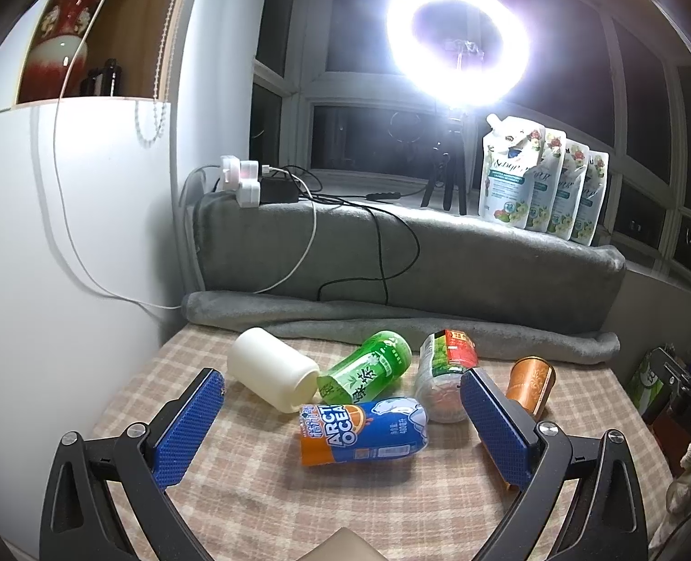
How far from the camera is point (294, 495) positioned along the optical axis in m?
0.201

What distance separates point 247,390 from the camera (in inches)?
12.57

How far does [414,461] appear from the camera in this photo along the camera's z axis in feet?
0.803

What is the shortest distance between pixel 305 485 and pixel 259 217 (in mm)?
369

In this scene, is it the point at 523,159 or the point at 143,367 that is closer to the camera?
the point at 143,367

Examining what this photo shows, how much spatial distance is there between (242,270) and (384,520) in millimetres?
416

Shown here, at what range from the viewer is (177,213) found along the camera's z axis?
0.432 metres

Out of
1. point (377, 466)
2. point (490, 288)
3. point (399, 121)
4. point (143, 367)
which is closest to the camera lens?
point (377, 466)

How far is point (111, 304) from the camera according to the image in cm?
30.5

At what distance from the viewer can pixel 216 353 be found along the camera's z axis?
37.6 centimetres

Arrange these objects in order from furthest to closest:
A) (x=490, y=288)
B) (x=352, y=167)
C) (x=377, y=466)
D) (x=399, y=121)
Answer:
(x=352, y=167), (x=399, y=121), (x=490, y=288), (x=377, y=466)

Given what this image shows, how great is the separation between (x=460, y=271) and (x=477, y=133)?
0.930 meters

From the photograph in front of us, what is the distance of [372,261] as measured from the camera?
1.368ft

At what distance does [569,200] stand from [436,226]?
34.4 centimetres

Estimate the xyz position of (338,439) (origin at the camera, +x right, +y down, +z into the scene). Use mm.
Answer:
(-6, 140, 218)

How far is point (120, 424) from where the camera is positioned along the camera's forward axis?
0.728ft

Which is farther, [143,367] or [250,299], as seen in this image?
[250,299]

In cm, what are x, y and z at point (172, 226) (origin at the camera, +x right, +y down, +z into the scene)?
(-31.6, -10.1, 43.9)

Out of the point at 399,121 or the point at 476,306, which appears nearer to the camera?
the point at 476,306

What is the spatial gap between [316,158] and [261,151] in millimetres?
254

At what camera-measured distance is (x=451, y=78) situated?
0.367 m

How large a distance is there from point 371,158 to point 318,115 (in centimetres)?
29.4

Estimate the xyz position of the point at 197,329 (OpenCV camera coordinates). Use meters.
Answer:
(-0.248, 0.081, 0.419)
